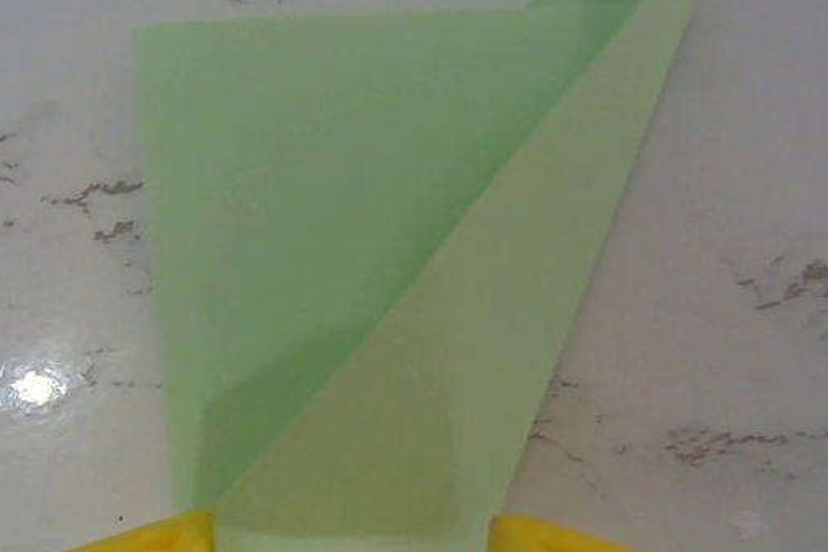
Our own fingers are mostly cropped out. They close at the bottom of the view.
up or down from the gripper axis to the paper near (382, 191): up
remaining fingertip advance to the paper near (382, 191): 3 cm
